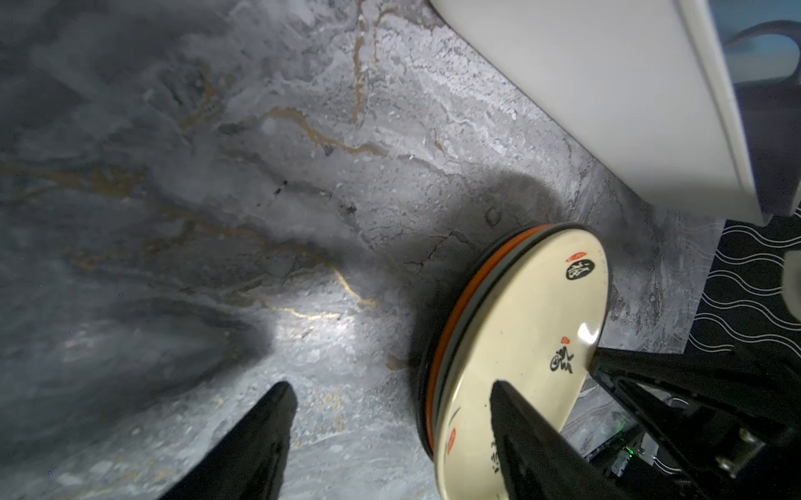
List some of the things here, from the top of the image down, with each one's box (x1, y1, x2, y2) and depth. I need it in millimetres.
1. black plate: [415, 223, 592, 459], 154 mm
2. orange plate: [425, 225, 551, 450], 145 mm

